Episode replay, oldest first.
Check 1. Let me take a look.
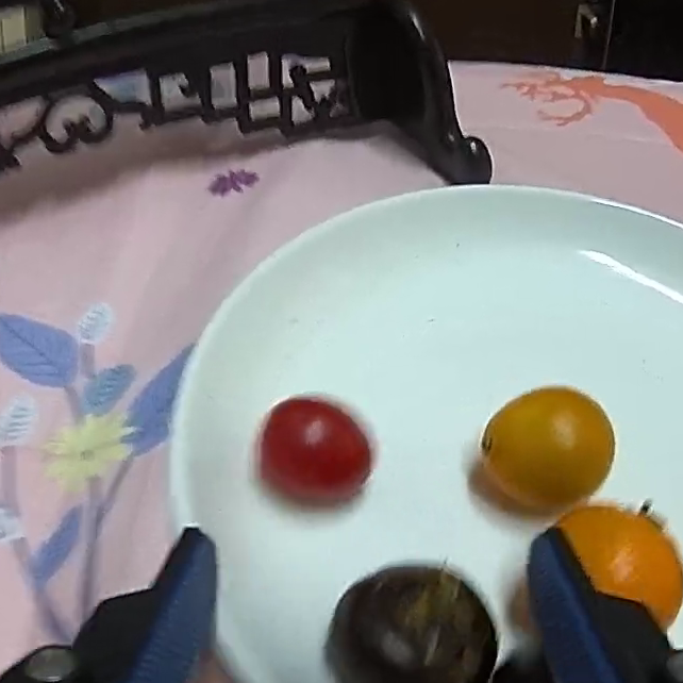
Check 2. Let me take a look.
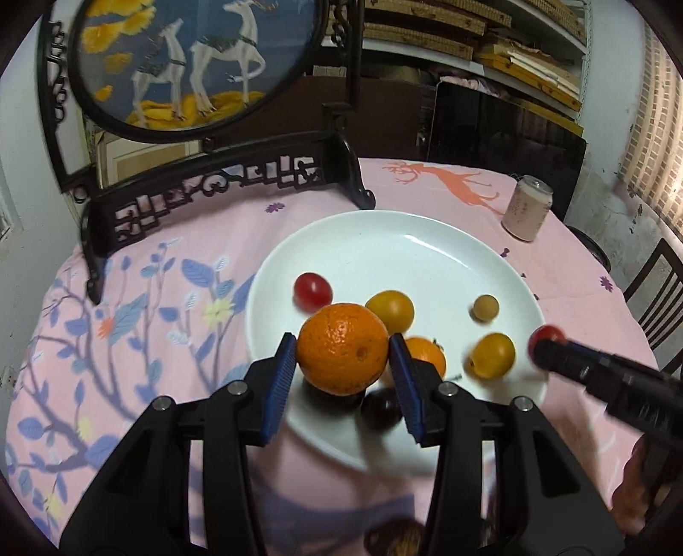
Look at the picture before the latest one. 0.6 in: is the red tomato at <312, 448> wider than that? Yes.
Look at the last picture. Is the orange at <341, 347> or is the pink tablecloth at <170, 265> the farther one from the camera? The pink tablecloth.
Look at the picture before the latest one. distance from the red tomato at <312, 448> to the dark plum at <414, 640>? Around 2.3 in.
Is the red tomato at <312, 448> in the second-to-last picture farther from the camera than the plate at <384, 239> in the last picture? No.
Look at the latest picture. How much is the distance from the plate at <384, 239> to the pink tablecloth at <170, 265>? Around 9.3 in.
